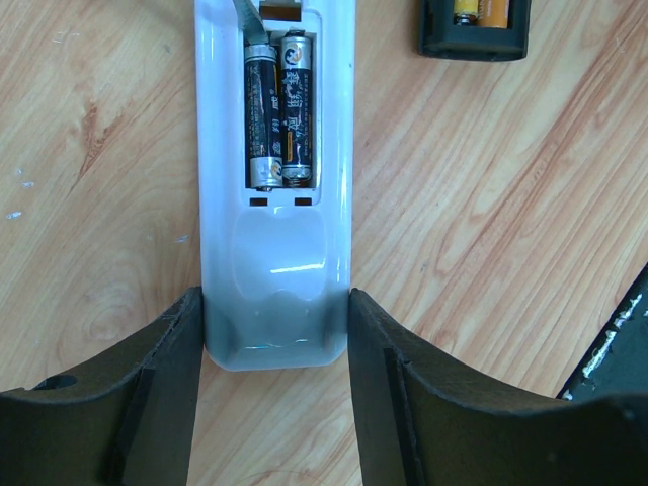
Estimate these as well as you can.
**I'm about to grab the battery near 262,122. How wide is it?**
1.0 centimetres.

